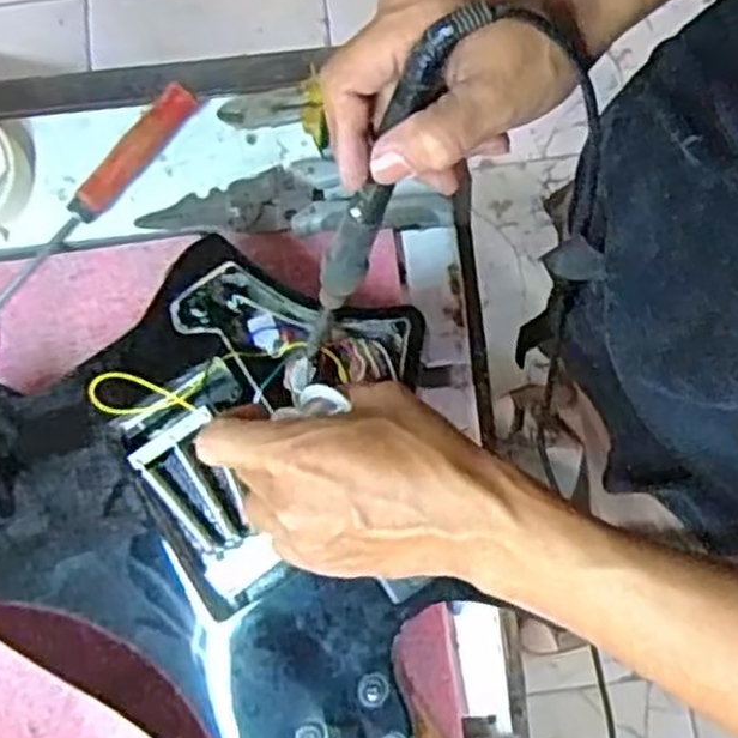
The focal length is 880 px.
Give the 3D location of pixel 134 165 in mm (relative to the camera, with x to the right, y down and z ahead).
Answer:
(-145, -128, 566)

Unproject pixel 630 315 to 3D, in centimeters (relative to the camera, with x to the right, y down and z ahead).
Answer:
(11.9, -2.4, 39.1)

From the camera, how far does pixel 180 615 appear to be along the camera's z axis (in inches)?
18.84

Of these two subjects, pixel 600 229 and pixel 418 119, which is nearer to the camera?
pixel 418 119

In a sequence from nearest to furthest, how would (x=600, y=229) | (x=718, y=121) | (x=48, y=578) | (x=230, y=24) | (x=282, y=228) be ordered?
(x=718, y=121) → (x=600, y=229) → (x=48, y=578) → (x=282, y=228) → (x=230, y=24)

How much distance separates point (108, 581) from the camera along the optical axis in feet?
1.581

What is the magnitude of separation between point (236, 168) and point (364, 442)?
0.862 ft

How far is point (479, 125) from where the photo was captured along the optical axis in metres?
0.343

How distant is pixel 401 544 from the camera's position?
0.395 metres

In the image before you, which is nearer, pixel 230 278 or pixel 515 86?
pixel 515 86

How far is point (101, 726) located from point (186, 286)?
253 mm

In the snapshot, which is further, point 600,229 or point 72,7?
point 72,7

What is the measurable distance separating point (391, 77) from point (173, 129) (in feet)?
0.848

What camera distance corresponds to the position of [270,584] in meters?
0.478

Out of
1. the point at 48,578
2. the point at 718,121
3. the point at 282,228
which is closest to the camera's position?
the point at 718,121

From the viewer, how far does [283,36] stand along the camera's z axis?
56.45 inches

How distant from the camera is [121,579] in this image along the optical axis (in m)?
0.482

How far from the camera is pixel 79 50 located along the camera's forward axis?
4.755 feet

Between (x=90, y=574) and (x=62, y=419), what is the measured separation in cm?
8.3

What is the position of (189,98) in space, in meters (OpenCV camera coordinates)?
(-0.112, -0.172, 0.569)

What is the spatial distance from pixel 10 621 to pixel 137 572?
0.245ft

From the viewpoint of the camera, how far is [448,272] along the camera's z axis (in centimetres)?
55.6

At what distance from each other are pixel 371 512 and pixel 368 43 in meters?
0.194
